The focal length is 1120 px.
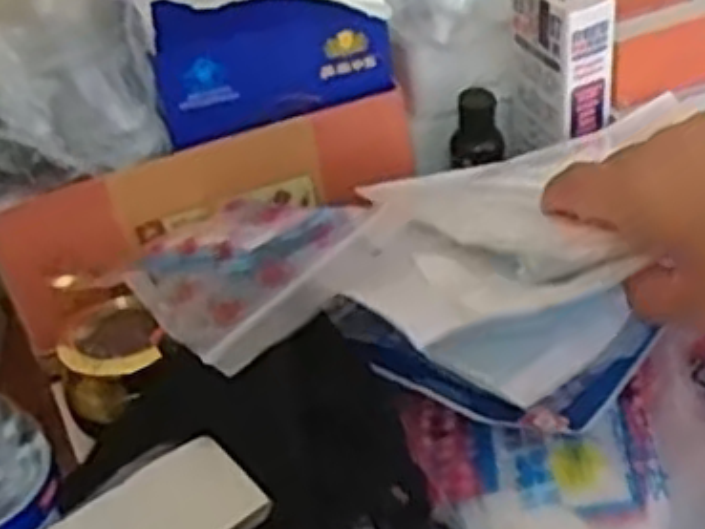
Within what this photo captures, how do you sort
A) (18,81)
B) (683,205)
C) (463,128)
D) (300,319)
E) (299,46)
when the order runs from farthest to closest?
(463,128), (299,46), (18,81), (300,319), (683,205)

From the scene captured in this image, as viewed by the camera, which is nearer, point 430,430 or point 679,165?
point 679,165

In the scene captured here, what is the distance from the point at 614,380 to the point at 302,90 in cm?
20.3

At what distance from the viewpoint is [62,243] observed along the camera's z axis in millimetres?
532

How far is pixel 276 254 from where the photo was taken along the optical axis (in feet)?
1.489

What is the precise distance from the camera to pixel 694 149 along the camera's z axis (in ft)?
1.252

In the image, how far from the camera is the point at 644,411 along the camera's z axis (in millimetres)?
450

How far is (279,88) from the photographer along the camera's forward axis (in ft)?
1.759

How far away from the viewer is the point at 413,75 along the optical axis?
2.005 feet

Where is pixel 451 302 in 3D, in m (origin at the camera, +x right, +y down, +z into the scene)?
(0.036, 0.014, 0.407)

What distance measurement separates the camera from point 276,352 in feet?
1.397

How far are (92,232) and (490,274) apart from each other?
0.674ft

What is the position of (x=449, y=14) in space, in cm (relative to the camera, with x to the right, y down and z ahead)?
(5.1, -12.9, 57.9)

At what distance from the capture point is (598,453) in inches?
17.25

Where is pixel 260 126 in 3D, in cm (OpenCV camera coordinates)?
(-4.2, -6.5, 53.8)

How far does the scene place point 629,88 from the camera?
0.586 m

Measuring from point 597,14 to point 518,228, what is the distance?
0.152 meters

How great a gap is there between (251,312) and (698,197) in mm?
172

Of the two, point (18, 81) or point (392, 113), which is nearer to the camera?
point (18, 81)

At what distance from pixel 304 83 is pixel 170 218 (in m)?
0.089

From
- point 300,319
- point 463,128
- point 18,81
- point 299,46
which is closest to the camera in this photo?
point 300,319

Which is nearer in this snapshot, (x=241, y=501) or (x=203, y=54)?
(x=241, y=501)

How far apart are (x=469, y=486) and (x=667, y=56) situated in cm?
27.2
